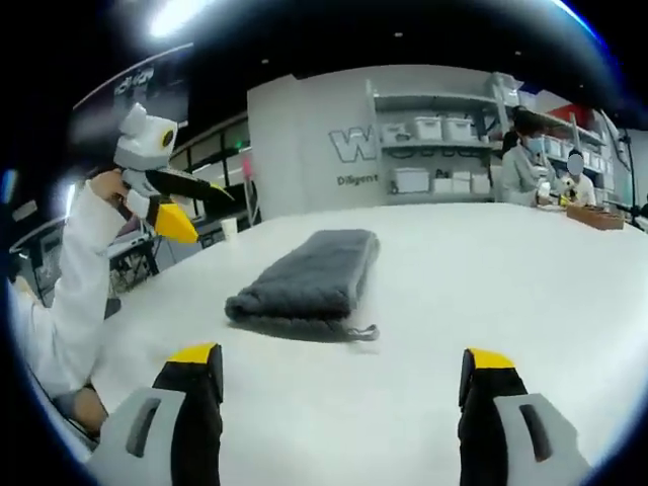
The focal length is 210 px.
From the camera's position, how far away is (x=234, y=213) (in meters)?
2.755

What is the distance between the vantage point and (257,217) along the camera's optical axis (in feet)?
9.103

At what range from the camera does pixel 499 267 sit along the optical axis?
286mm

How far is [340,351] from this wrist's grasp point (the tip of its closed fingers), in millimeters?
75

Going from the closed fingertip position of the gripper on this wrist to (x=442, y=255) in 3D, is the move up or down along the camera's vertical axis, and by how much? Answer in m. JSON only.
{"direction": "up", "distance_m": 0.049}

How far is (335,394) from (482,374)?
118mm

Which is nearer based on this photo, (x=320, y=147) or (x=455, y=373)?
(x=455, y=373)

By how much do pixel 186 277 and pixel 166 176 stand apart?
1.092 feet

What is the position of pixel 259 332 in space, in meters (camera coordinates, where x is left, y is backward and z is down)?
(0.091, -0.230, 0.096)

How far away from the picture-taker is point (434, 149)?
232.3cm

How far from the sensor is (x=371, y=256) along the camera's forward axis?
1.304 feet

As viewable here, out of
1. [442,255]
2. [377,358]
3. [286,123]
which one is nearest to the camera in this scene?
[377,358]

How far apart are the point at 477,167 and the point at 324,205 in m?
2.199

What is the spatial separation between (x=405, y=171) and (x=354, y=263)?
2.183 meters

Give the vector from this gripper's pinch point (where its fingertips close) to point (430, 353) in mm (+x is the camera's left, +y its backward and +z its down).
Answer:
(-75, -38, 37)

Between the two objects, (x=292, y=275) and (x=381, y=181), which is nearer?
(x=292, y=275)

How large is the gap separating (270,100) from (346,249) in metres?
2.946

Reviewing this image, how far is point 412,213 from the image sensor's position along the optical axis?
0.833m

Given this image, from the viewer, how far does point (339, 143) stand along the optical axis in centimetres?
252.7

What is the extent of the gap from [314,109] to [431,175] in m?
1.784

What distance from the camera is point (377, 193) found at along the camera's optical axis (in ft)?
8.770

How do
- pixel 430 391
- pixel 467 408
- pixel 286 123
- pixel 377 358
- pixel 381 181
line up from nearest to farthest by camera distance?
1. pixel 467 408
2. pixel 430 391
3. pixel 377 358
4. pixel 381 181
5. pixel 286 123

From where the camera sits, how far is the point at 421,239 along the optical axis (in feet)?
1.596

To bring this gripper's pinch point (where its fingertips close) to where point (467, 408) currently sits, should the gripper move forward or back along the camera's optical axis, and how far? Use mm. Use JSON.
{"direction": "back", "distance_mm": 68}

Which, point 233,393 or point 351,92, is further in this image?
point 351,92

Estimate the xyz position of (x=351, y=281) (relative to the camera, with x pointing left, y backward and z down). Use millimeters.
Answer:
(-17, -234, 33)

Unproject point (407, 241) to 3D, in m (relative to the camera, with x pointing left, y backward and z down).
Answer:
(-0.170, -0.490, -0.025)
